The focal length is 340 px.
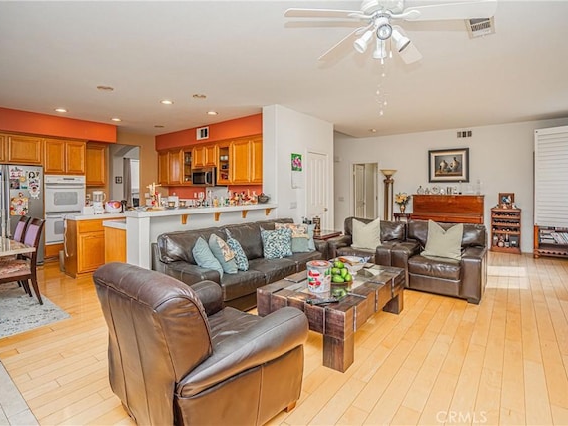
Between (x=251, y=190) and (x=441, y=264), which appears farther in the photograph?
(x=251, y=190)

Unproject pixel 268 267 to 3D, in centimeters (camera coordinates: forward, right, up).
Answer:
(373, -17, -61)

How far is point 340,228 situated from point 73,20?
749 cm

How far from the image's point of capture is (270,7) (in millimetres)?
2441

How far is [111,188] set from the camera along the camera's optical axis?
8188mm

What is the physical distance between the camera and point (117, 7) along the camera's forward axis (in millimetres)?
2478

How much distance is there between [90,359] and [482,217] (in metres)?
7.00

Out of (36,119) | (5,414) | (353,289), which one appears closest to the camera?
(5,414)

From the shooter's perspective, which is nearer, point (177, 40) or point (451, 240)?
point (177, 40)

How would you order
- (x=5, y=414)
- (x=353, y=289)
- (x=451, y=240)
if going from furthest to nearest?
(x=451, y=240), (x=353, y=289), (x=5, y=414)

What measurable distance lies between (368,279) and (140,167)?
22.2 feet

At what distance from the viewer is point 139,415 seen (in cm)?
174

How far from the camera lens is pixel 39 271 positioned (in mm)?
5389

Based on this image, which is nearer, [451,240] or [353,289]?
[353,289]

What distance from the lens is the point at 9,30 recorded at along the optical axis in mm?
2836

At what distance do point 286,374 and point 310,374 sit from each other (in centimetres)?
63

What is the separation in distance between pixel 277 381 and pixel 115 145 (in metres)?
7.70

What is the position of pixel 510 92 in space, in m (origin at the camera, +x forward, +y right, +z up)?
(4.44, 3.08, 1.64)

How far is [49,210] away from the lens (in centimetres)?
592

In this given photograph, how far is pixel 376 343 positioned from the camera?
9.24 ft

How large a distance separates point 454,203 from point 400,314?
4.45 m

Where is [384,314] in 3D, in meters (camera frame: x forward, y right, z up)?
(3.44, 1.05, -1.05)

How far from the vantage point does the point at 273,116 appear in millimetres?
5292
